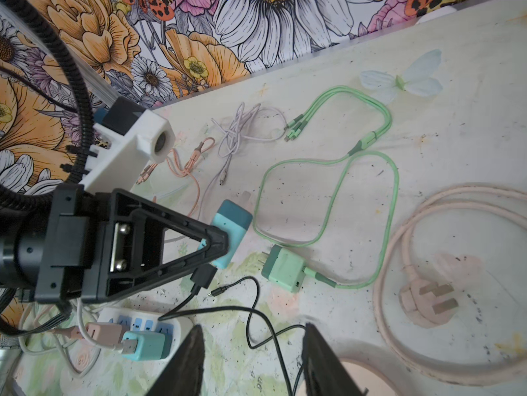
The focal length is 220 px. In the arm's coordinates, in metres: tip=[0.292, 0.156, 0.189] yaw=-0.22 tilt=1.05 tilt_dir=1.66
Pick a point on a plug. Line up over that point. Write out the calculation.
Plug: pixel (429, 308)
Where the gripper would land: (331, 337)
Offset right in the image ≈ 0.088 m
Offset up in the image ≈ 0.019 m
Image right, in the arm's axes = (cos(yaw), sin(yaw)) = (cos(-0.22), sin(-0.22)) = (0.976, -0.218)
Image up, in the arm's axes = (-sin(yaw), cos(yaw)) = (0.218, 0.976)
Move = offset right × image right + offset up × image up = 0.088 × (0.976, -0.218) + 0.019 × (0.218, 0.976) = (0.090, -0.001) m
Goal = tip + move = (0.292, 0.156) + (0.090, -0.001) = (0.382, 0.155) m
Length of the move = √(0.090² + (-0.001)²) = 0.090 m
Lined up already (within 0.02 m)? 0.090 ≥ 0.02, so no
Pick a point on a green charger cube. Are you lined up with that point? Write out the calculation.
Green charger cube: pixel (284, 268)
Where the gripper would land: (331, 337)
Offset right in the image ≈ -0.039 m
Offset up in the image ≈ 0.068 m
Image right, in the arm's axes = (cos(yaw), sin(yaw)) = (cos(-0.22), sin(-0.22)) = (0.976, -0.218)
Image up, in the arm's axes = (-sin(yaw), cos(yaw)) = (0.218, 0.976)
Move = offset right × image right + offset up × image up = -0.039 × (0.976, -0.218) + 0.068 × (0.218, 0.976) = (-0.023, 0.075) m
Goal = tip + move = (0.292, 0.156) + (-0.023, 0.075) = (0.269, 0.231) m
Length of the move = √((-0.023)² + 0.075²) = 0.078 m
Lined up (within 0.02 m)? 0.078 ≥ 0.02, so no
